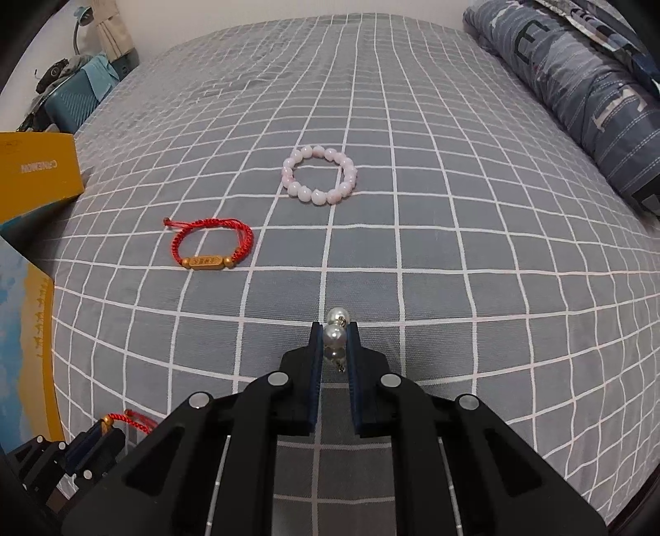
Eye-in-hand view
I'd like to know the distance between the surface at (326, 205) and the surface at (390, 310).
1. 4.7 cm 2. 19.9 cm 3. 9.7 cm
3.
I'd like to know the distance between the surface at (284, 239) and the surface at (171, 311).
1. 10.0 cm 2. 7.0 cm
1.
I'd like to know the distance between the surface at (291, 328) and the surface at (507, 313).
1. 8.2 cm 2. 14.8 cm
2.
Could you check which is nearer to the camera, the surface at (390, 310) or the surface at (295, 372)?
1. the surface at (295, 372) 2. the surface at (390, 310)
1.
When you look at this photo, can you tell me which of the two, the surface at (326, 205) or the surface at (291, 328), is positioned farther away from the camera that took it?
1. the surface at (326, 205) 2. the surface at (291, 328)
1.
For this image, determine the depth of the surface at (507, 313).
1. 42.7 cm 2. 21.1 cm 3. 30.0 cm 4. 14.9 cm
4.
Report the depth value at the surface at (284, 239).
1. 10.4 cm 2. 18.1 cm 3. 3.4 cm 4. 5.9 cm
2.
From the camera, how far is the surface at (171, 311)?
1. 57.0 cm 2. 15.3 cm 3. 29.5 cm
2.
